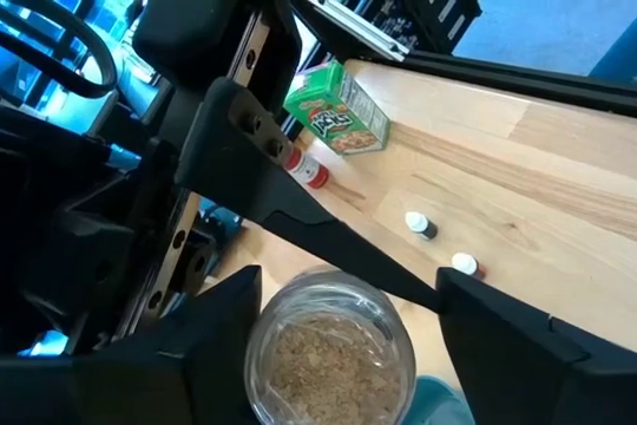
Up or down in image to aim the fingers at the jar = down
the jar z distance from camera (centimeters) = 9
